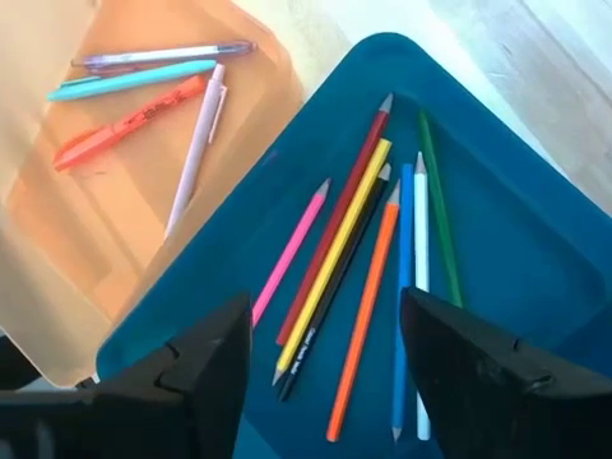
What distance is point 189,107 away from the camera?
281mm

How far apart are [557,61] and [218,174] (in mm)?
198

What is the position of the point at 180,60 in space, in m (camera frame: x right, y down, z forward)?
(-0.086, -0.115, 0.277)

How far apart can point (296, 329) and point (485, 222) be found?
0.429 feet

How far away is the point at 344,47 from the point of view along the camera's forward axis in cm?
25.0

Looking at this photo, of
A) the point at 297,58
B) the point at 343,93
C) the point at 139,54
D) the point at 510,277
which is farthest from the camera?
the point at 139,54

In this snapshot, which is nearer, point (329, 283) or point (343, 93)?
point (343, 93)

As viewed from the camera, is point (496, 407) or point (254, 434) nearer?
point (496, 407)

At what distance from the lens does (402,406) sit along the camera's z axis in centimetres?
25.6

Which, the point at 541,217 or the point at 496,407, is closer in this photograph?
the point at 496,407

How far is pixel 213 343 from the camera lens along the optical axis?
0.238 ft

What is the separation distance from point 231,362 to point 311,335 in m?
0.194

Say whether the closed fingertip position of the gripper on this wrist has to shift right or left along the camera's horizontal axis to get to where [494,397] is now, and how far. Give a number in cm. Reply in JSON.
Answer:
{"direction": "right", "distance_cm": 2.5}

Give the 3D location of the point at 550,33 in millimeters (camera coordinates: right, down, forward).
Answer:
(127, -102, 222)

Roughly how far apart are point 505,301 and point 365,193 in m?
0.101

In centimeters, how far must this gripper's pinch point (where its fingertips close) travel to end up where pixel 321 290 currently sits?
15.3

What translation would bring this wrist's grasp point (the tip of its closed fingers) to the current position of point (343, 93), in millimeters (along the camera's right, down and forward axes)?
(14, -90, 107)

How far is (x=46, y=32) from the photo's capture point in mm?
307

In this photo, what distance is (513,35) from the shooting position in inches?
8.91

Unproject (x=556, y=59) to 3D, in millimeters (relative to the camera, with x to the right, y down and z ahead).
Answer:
(131, -89, 222)

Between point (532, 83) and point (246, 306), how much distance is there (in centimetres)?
21.2

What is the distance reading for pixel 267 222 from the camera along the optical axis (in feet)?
0.893

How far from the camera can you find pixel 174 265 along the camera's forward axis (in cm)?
22.8

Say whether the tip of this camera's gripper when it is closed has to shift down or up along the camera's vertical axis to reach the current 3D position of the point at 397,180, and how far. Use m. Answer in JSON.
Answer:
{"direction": "up", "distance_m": 0.048}

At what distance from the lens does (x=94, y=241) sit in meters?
0.317

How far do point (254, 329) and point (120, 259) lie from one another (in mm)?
121

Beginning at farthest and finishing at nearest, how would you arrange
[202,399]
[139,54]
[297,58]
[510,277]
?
[139,54]
[297,58]
[510,277]
[202,399]
